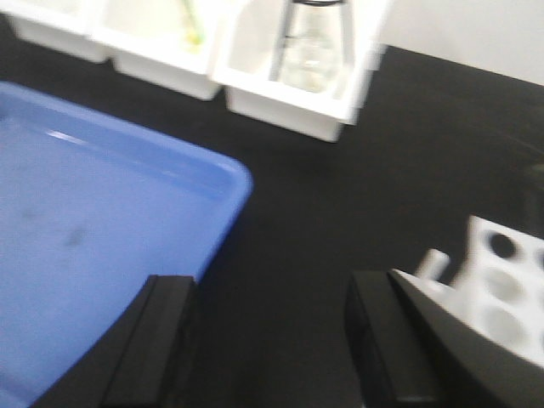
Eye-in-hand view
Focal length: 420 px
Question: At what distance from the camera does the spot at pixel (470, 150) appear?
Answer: About 49.9 centimeters

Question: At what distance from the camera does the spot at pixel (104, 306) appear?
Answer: About 33.2 centimeters

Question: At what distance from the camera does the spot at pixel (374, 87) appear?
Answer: About 57.2 centimeters

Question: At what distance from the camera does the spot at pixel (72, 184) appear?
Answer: About 41.3 centimeters

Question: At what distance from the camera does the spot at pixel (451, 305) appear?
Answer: About 28.1 centimeters

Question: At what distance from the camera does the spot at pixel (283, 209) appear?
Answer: About 41.5 centimeters

